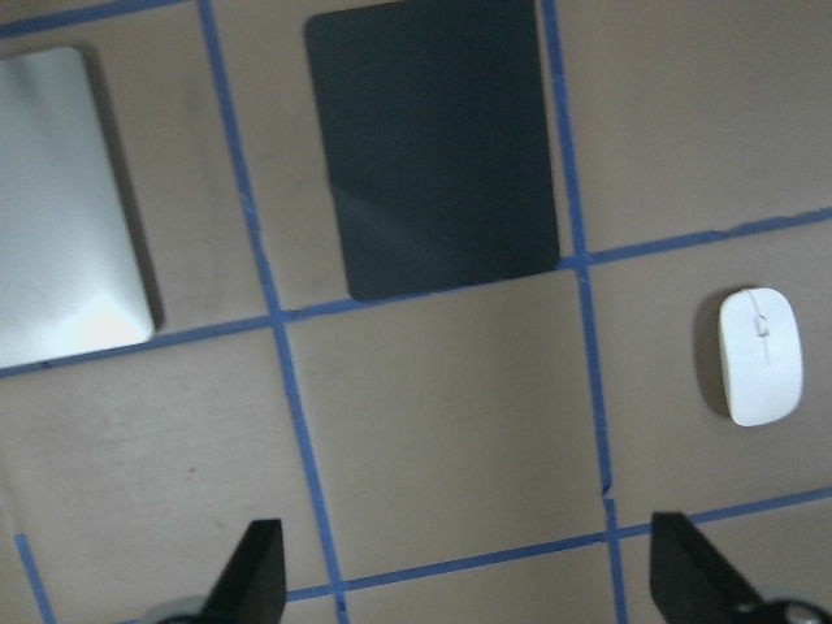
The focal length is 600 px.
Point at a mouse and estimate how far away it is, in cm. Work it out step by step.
Position in the image: (761, 351)
Edge pixels: (754, 289), (768, 421)
Span in pixels = sqrt((768 - 754)^2 + (421 - 289)^2) = 133 px
Actual span ≈ 10.7 cm
Distance = focal length * actual span / span in pixels = 600 * 10.7 / 133 = 48.3 cm
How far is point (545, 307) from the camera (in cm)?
46.8
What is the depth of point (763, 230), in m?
0.461
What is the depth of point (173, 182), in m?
0.438
